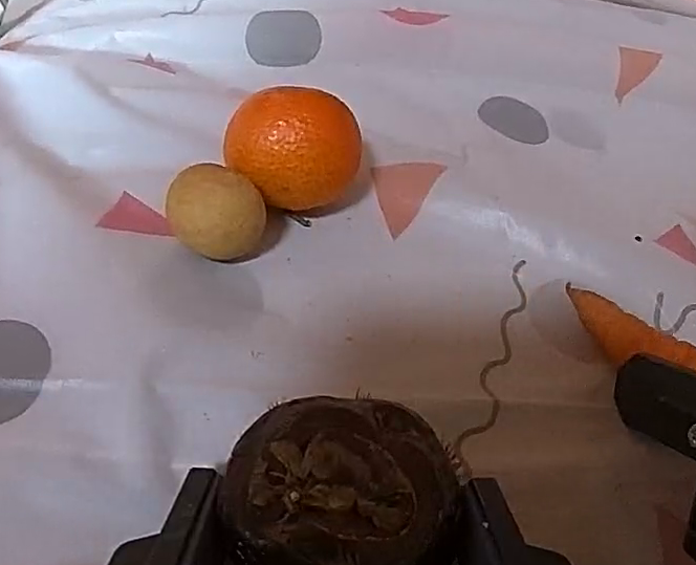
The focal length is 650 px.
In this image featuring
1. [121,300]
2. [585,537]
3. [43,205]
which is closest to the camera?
[585,537]

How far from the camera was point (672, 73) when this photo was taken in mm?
274

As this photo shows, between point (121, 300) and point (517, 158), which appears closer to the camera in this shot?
point (121, 300)

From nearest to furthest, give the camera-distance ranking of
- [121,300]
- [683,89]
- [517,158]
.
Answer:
[121,300] < [517,158] < [683,89]

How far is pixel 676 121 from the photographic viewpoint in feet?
0.909

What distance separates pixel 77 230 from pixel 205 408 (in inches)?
2.74

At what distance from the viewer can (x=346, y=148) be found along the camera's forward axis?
177 mm

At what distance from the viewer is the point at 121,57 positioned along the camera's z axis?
0.237 m

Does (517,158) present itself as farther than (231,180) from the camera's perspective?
Yes

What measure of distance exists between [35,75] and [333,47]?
4.71 inches

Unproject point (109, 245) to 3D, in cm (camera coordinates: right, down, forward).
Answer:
(-6.3, -1.0, 16.4)

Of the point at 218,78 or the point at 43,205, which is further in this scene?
the point at 218,78

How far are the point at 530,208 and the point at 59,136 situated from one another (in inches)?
6.28

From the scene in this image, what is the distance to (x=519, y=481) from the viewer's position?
13.1cm

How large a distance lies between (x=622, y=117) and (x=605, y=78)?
0.067 feet

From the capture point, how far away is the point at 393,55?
258 mm

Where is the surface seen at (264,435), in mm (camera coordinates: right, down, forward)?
(-15, 27, 111)

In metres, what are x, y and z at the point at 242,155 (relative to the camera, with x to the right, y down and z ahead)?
(-0.028, -0.035, 0.171)

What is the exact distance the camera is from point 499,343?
16.2 cm

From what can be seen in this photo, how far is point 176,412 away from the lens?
0.427 ft

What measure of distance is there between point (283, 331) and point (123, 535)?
0.063m

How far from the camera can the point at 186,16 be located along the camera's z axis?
266 millimetres

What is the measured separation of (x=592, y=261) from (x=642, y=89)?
0.441 feet
